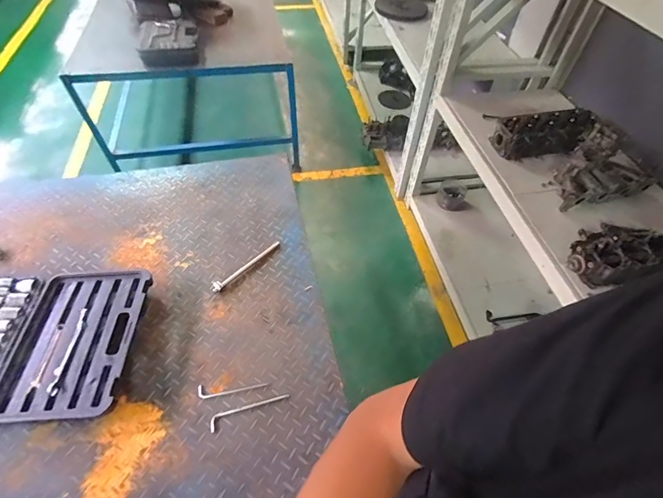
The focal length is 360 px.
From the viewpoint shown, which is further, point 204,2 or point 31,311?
point 204,2

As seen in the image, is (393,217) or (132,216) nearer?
(132,216)

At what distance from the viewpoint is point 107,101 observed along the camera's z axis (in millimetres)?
2134

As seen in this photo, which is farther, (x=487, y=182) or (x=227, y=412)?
(x=487, y=182)

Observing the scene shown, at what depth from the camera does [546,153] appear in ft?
4.438

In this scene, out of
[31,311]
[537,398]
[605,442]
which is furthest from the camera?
[31,311]

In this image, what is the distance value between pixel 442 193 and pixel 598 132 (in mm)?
960

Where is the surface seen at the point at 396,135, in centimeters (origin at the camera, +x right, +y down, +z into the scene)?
(42.9, -74.4, 236.1)

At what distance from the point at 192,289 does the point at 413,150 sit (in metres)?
1.443

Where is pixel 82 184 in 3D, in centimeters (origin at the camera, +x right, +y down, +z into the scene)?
(-88.5, -23.0, 131.7)

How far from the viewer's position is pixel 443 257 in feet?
6.049

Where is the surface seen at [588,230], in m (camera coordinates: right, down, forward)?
(0.832, -0.059, 1.131)

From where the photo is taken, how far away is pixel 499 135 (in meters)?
1.349

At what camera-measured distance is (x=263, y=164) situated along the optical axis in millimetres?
1407

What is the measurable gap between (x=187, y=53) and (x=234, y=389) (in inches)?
64.66

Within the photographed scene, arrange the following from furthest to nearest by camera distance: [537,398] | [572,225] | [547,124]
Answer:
[547,124]
[572,225]
[537,398]

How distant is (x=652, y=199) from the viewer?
1.214 metres

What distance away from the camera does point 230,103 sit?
2650 mm

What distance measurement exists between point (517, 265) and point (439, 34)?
1.174 m

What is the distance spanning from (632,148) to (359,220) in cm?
130.3

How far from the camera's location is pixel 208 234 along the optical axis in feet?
3.930

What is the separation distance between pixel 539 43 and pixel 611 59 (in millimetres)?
463

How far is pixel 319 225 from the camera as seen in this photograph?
6.884 feet
